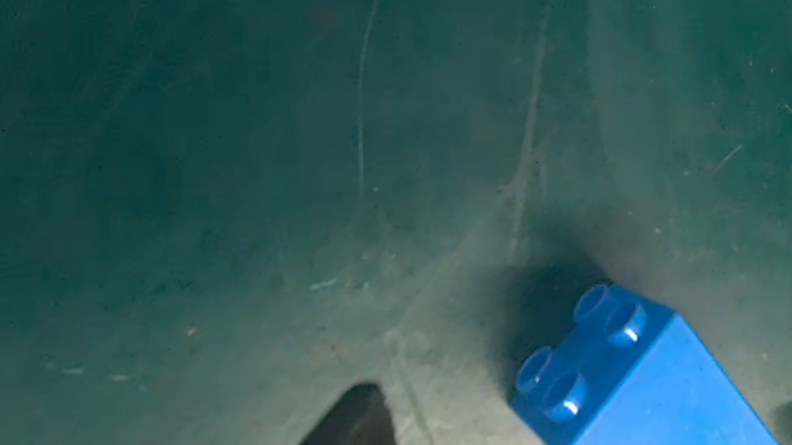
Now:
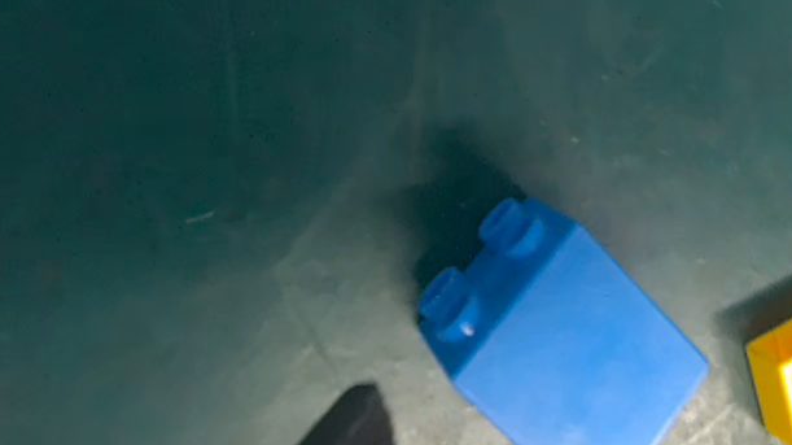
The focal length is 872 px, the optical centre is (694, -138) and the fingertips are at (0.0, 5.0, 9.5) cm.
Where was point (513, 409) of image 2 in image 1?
out of view
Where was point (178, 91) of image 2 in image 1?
[313, 161]
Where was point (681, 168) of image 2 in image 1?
[751, 264]
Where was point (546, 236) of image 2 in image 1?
[648, 322]
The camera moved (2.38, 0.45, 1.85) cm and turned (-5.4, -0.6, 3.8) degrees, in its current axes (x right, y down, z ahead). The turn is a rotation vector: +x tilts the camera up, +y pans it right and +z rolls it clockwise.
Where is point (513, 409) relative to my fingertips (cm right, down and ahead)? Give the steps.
In image 1: out of view, so can't triangulate
Estimated depth ≈ 14.6 cm
Right of the camera ≈ -3.0 cm
Down from the camera ≈ 8.5 cm
Offset = (right, down, depth) - fingertips = (-3.0, 8.5, 14.6) - (0.0, 5.0, 9.5) = (-3.0, 3.5, 5.1) cm
Would the fingertips close on that exact spot? no
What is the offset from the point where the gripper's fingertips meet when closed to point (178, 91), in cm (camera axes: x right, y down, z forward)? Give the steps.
In image 1: (313, 161)
Lens distortion: small
Without the rotation = (313, 161) rotated by (5.4, 0.6, -3.8) degrees = (352, 94)
Disparity in x = 352 - 178 = 174 px
Pixels from centre = 352 - 694 = -342 px
Depth = (focal length * move right - pixels from centre * move ahead) / disparity = (872 * 2.38 - (-342) * 1.85) / 174 = (2075.36 - (-632.7)) / 174 = 2708.06 / 174 = 15.6 cm
Right of the camera ≈ -9.2 cm
Down from the camera ≈ 3.8 cm
Offset = (right, down, depth) - fingertips = (-9.2, 3.8, 15.6) - (0.0, 5.0, 9.5) = (-9.2, -1.2, 6.1) cm
Would the fingertips close on that exact spot? no
